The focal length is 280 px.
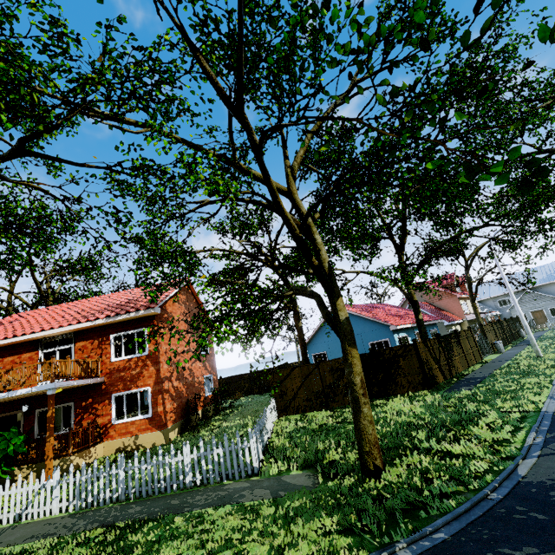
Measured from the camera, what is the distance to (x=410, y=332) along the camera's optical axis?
82.8 feet

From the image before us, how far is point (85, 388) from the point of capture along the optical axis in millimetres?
14258

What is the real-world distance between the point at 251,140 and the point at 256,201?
5.15 meters

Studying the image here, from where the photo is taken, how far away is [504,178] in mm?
2176

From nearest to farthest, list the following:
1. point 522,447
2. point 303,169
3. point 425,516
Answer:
point 425,516 < point 522,447 < point 303,169

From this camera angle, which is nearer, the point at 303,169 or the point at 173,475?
the point at 173,475

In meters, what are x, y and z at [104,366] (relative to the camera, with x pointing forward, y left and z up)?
(14.48, 9.03, -4.64)

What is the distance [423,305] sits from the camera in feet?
115

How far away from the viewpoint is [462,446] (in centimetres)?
679

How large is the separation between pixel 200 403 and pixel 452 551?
17183 millimetres

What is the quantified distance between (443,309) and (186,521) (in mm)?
38645

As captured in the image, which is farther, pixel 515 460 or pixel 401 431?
pixel 401 431

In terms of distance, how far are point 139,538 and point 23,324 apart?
16.7m

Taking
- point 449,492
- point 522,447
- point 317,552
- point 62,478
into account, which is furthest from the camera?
point 62,478

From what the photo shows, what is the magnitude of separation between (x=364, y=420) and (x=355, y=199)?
8443mm

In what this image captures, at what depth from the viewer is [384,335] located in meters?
23.7

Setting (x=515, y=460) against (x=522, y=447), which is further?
(x=522, y=447)

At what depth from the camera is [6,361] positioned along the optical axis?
15.0m

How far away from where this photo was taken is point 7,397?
11.6 metres

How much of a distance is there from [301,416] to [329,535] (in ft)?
30.1

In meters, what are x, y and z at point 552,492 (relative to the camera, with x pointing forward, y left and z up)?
(4.84, -4.81, -3.75)

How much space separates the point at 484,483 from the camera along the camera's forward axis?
5.44m

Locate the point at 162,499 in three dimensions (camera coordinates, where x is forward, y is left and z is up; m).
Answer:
(7.54, 3.12, -6.05)
